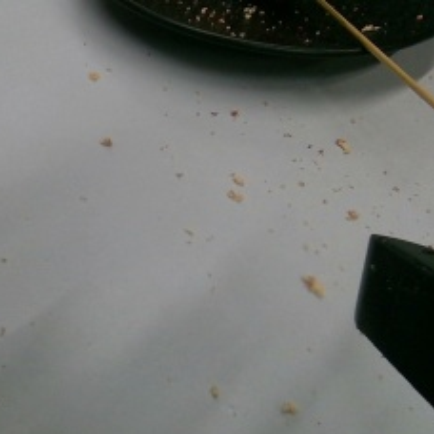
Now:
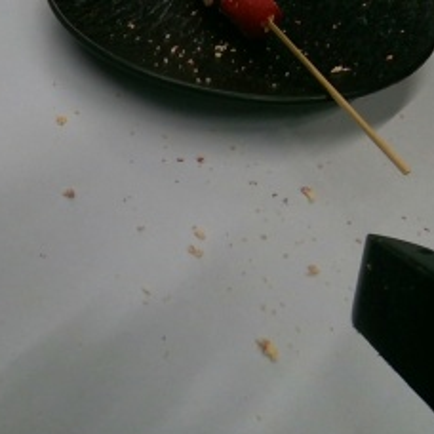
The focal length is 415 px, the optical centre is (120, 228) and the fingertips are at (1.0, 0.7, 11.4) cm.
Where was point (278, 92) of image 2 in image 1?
[312, 46]
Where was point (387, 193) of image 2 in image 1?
[420, 146]
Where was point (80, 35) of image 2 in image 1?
out of view
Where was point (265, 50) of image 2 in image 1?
[294, 13]
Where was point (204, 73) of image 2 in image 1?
[237, 29]
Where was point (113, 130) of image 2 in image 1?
[145, 86]
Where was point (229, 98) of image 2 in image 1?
[263, 50]
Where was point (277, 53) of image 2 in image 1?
[306, 15]
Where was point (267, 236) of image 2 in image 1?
[305, 184]
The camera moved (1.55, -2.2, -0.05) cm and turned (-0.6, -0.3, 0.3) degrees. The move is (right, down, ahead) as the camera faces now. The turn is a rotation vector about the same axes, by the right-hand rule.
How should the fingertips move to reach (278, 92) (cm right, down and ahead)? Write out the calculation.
In image 1: (312, 46)
Lens distortion: small
Without the rotation = (312, 46) rotated by (0.6, 0.3, -0.3) degrees = (315, 39)
Shift in y = 39 − 92 = -53 px
Pixels from centre = 39 − 228 = -189 px
Depth = (focal length × move down − pixels from centre × move ahead) / shift = (415 × (-2.2) − (-189) × (-0.05)) / (-53) = (-913 − 9.45) / (-53) = -922.45 / (-53) = 17.4 cm
Right of the camera = (x − centre x) × depth / focal length = (278 − 120) × 17.4 / 415 = 6.6 cm
Down from the camera = (y − centre y) × depth / focal length = (92 − 228) × 17.4 / 415 = -5.7 cm
Offset = (right, down, depth) − fingertips = (6.6, -5.7, 17.4) − (1.0, 0.7, 11.4) = (5.6, -6.4, 6.0) cm
Would closing now pinch that exact spot? no
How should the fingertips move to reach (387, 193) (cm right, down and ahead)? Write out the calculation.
In image 1: (420, 146)
Lens distortion: small
Without the rotation = (420, 146) rotated by (0.6, 0.3, -0.3) degrees = (424, 140)
Shift in y = 140 − 193 = -53 px
Pixels from centre = 140 − 228 = -88 px
Depth = (focal length × move down − pixels from centre × move ahead) / shift = (415 × (-2.2) − (-88) × (-0.05)) / (-53) = (-913 − 4.4) / (-53) = -917.4 / (-53) = 17.3 cm
Right of the camera ≈ 11.3 cm
Down from the camera ≈ -1.5 cm
Offset = (right, down, depth) − fingertips = (11.3, -1.5, 17.3) − (1.0, 0.7, 11.4) = (10.3, -2.2, 5.9) cm
Would closing now pinch that exact spot? no
